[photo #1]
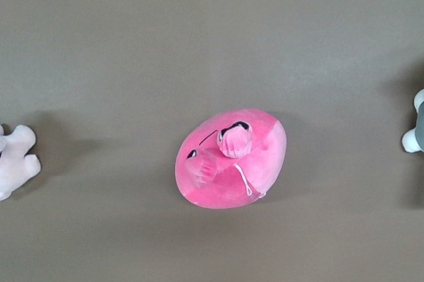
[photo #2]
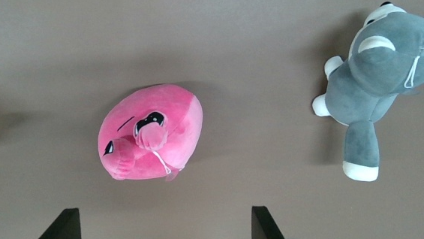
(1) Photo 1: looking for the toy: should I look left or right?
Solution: left
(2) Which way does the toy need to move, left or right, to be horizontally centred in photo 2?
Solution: left
